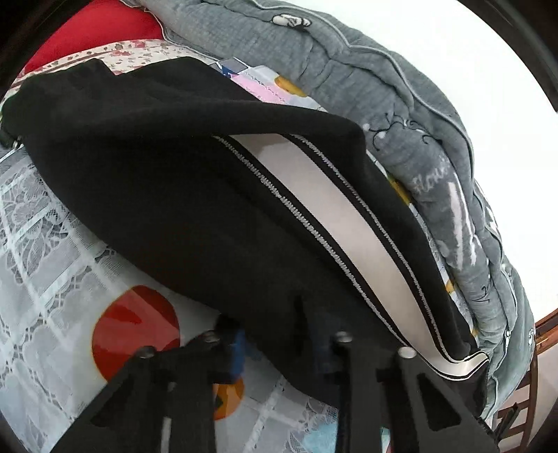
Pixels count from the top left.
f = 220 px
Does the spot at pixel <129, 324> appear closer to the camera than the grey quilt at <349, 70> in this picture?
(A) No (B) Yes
B
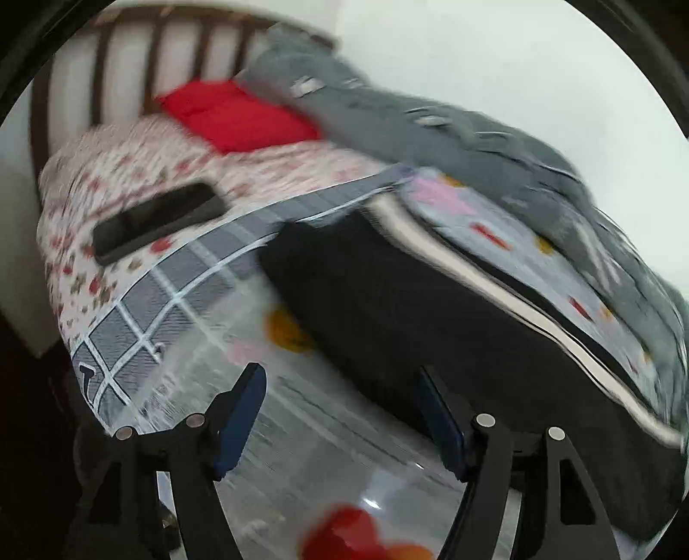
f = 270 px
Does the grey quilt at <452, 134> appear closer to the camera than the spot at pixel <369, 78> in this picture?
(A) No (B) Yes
B
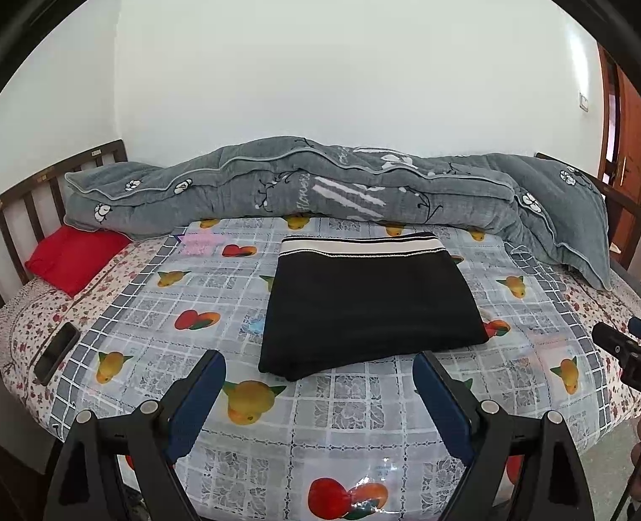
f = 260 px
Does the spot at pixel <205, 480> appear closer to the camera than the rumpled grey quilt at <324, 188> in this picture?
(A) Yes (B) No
A
